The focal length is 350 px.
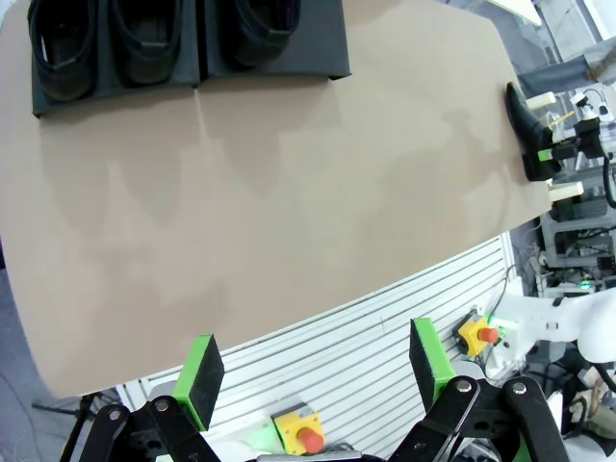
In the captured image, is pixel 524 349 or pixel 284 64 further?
pixel 524 349

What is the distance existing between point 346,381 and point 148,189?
0.519 metres

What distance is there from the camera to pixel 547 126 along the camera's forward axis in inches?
27.83

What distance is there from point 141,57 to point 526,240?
2623 millimetres

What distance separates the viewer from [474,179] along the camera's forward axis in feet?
2.218

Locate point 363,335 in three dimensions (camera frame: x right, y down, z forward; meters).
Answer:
(0.106, 0.200, 0.692)

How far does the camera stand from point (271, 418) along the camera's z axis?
1.949 feet

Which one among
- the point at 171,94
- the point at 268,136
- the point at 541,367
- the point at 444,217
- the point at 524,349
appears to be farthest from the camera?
the point at 541,367

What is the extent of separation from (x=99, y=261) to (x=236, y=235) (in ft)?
0.597

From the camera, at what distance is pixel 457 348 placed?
2.667 feet

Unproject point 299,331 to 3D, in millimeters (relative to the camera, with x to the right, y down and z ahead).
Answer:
(-22, 174, 633)

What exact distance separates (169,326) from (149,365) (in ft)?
0.192

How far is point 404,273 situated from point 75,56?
553 mm

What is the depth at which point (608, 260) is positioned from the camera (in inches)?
72.46

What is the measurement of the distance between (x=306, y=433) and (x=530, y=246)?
2.398m

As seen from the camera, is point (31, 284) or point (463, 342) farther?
point (463, 342)

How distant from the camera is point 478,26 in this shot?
76.9 centimetres

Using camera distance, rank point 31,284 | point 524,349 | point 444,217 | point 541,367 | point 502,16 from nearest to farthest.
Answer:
point 31,284
point 444,217
point 524,349
point 541,367
point 502,16

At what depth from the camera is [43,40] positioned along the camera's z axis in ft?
0.830

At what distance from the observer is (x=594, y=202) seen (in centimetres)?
198.4

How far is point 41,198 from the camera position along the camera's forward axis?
1.120 ft

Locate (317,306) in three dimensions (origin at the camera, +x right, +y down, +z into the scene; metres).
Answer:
(0.008, 0.099, 0.499)

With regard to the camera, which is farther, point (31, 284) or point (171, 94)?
point (171, 94)
